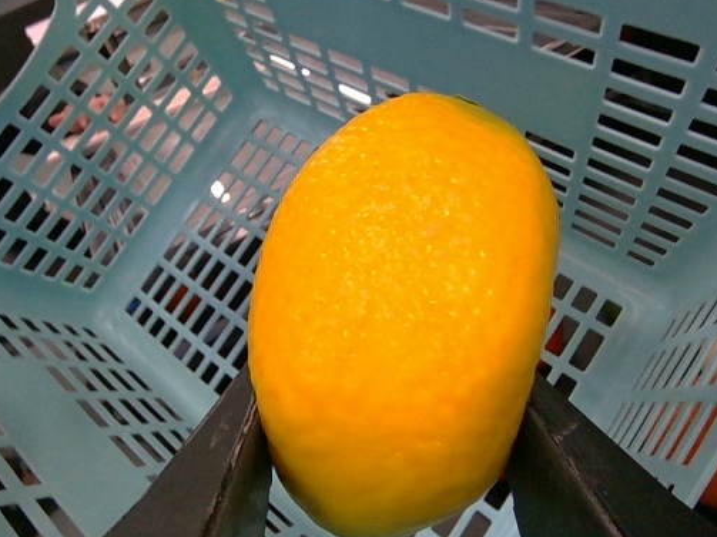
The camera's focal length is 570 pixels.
Measure how far the surface at x=264, y=312 and the pale turquoise plastic basket at x=80, y=173 are from each other.

324 mm.

quick q: the pale turquoise plastic basket at x=80, y=173 farther from cam than the surface at x=435, y=127?

Yes.

Measure the straight-line distance from the surface at x=435, y=127 to the surface at x=245, y=90.

361 mm.

How far does the surface at x=245, y=90 lie from the point of view of this shot?

415 mm.

